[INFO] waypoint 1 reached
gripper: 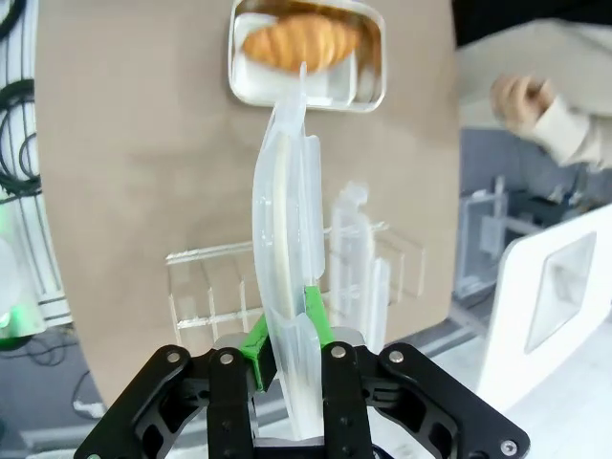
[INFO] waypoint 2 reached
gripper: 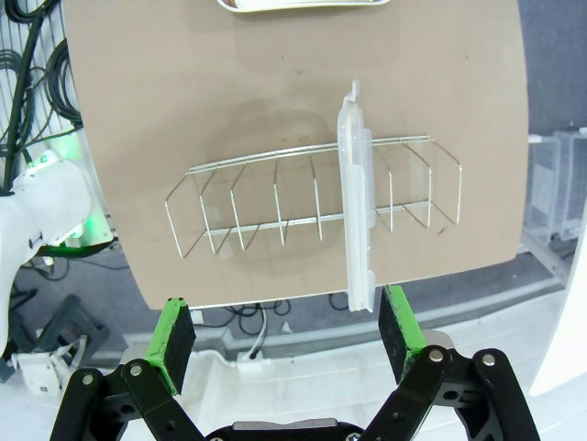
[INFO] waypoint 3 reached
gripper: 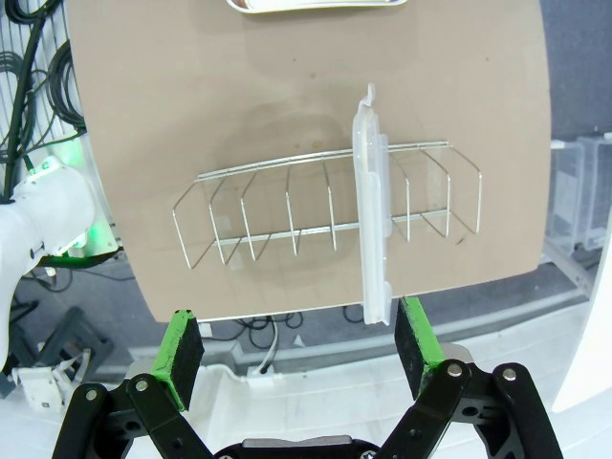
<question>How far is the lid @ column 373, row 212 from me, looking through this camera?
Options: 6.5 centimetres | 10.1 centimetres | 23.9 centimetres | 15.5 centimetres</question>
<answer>23.9 centimetres</answer>
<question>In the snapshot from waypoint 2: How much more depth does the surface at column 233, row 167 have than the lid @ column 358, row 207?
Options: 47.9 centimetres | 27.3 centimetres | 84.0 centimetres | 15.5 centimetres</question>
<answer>15.5 centimetres</answer>
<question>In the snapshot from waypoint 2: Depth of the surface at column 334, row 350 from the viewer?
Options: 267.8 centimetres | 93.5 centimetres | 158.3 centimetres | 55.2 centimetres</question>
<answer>158.3 centimetres</answer>
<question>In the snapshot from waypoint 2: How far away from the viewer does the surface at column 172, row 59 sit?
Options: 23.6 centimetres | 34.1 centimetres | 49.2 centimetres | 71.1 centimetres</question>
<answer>34.1 centimetres</answer>
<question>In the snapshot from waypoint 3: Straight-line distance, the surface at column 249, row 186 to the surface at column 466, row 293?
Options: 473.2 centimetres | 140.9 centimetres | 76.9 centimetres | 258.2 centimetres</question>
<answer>140.9 centimetres</answer>
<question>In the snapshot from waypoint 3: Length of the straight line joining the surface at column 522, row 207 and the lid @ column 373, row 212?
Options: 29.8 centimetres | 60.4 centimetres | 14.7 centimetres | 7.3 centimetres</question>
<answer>29.8 centimetres</answer>
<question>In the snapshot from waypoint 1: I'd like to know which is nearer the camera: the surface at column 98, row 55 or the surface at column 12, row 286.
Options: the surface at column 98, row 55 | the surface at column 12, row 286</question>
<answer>the surface at column 98, row 55</answer>
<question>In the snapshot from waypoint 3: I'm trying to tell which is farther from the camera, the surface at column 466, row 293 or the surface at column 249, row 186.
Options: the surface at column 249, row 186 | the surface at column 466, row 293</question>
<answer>the surface at column 466, row 293</answer>
